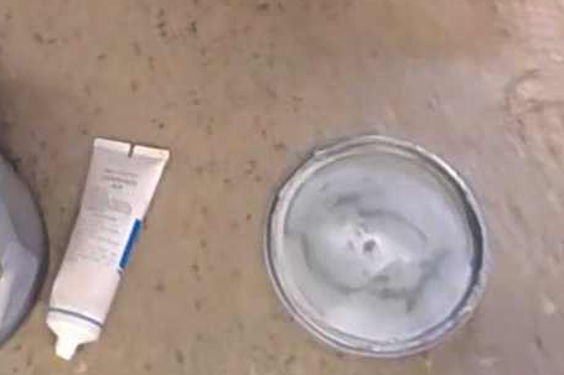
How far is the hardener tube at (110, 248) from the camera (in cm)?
52.4
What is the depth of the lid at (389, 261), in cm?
53.1
